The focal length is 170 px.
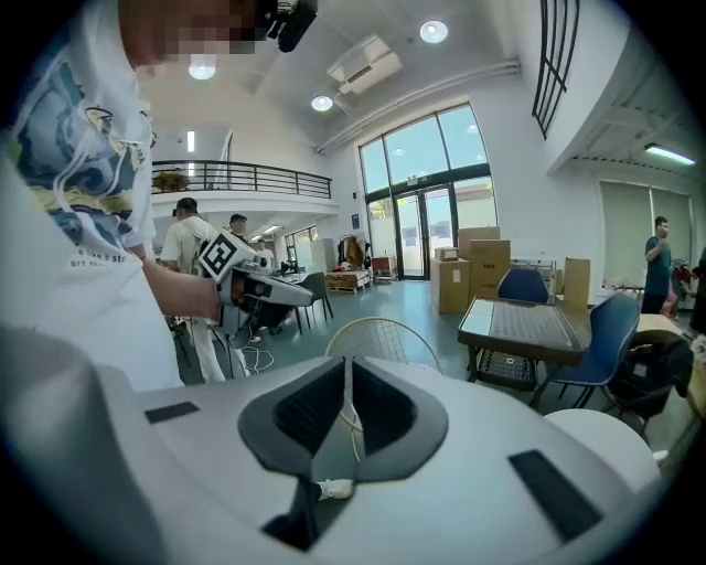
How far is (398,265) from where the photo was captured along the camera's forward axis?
4169 millimetres

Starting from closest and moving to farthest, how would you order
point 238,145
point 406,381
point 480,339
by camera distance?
point 406,381, point 480,339, point 238,145

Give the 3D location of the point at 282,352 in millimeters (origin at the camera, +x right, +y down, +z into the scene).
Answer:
(-930, 983, 2025)

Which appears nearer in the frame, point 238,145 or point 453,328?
point 453,328

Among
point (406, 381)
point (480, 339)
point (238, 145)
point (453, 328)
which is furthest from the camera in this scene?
point (238, 145)

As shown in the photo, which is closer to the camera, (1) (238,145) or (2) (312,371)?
(2) (312,371)

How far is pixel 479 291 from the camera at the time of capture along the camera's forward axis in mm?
2057

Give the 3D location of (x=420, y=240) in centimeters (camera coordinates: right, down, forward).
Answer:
(157.8, -90.2, 366.9)

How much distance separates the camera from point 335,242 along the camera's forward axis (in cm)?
487.8

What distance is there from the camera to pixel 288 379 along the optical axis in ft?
0.23

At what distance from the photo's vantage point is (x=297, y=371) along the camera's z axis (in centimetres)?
8.0

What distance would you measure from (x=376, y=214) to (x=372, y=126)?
2.28 metres

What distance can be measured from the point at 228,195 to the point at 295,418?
4405 mm

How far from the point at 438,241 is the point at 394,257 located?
1.15 metres

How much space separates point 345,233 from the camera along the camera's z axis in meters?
4.62

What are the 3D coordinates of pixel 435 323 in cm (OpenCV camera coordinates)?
(111.1, 60.9, 208.3)

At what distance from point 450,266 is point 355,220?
2880 millimetres

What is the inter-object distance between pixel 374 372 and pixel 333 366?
0.03 m

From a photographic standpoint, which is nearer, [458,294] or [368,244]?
[458,294]

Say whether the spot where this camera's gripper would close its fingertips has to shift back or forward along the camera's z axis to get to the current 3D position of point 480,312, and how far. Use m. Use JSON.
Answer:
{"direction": "forward", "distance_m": 0.754}

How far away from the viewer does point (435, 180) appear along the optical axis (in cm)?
307.1

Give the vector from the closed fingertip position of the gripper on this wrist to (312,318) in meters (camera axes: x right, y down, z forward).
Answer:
(-0.736, 0.680, 2.894)

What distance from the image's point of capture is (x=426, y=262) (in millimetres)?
3737

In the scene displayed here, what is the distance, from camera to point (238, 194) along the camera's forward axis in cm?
311.1

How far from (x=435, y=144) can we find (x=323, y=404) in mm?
4428

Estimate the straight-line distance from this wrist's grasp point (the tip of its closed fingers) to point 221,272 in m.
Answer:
0.22

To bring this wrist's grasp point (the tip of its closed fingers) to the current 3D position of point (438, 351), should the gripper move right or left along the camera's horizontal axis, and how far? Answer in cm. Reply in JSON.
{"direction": "right", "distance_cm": 91.0}
